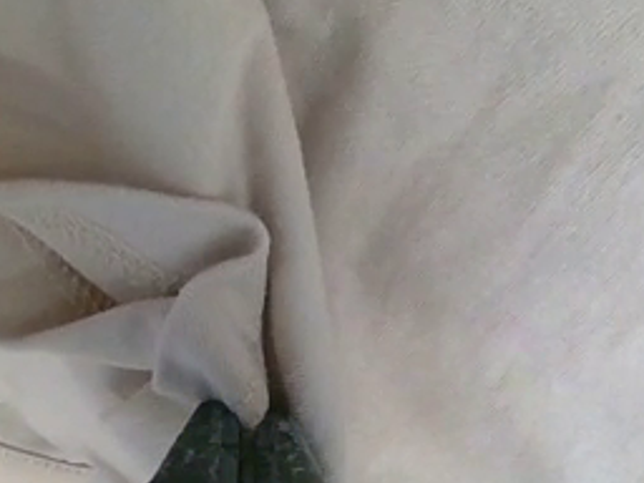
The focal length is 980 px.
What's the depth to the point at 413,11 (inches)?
Judging by eye, the point at 413,11 is 5.3 inches from the camera.
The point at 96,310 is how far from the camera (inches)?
The point at 96,310 is at a depth of 6.3 inches.
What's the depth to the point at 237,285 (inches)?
In camera coordinates, the point at 237,285 has a depth of 5.6 inches.
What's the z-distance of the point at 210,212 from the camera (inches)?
The estimated depth of the point at 210,212 from the camera is 5.6 inches.
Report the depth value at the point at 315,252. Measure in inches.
The scene depth at the point at 315,252 is 5.9 inches.
